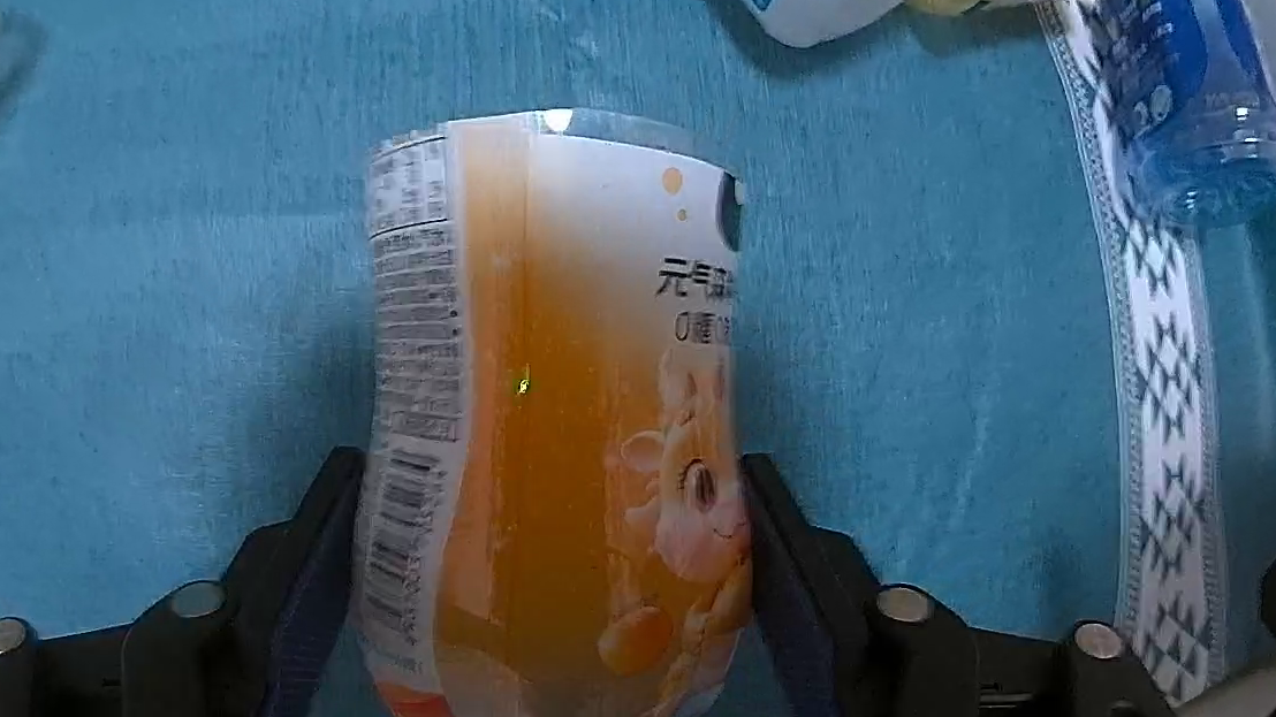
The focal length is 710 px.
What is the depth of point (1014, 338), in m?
0.160
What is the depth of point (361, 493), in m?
0.097
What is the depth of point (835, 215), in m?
0.157
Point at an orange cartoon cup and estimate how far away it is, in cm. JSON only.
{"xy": [555, 531], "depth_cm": 7.7}
